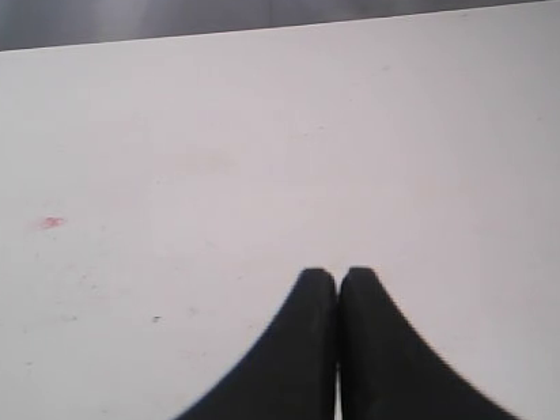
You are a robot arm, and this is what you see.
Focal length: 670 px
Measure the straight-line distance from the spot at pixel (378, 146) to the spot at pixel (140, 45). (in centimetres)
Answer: roughly 29.1cm
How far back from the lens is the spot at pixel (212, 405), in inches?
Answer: roughly 3.0in
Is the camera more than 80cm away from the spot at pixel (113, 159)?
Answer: no
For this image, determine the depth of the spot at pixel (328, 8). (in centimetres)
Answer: roughly 71.7cm
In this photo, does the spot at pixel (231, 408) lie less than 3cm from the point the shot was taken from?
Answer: no
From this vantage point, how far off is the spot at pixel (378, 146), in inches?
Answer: roughly 18.8in
